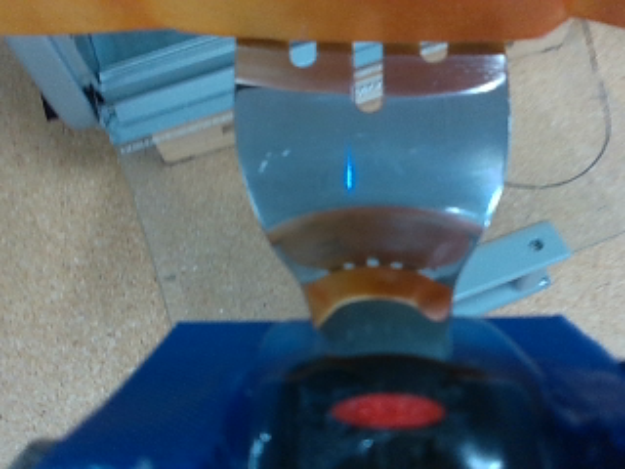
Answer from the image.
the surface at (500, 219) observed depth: 0.380 metres
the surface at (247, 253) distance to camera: 0.371 metres
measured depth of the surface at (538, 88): 0.429 metres
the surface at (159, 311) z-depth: 0.354 metres
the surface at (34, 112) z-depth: 0.429 metres
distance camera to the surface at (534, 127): 0.413 metres
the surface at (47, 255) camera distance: 0.375 metres
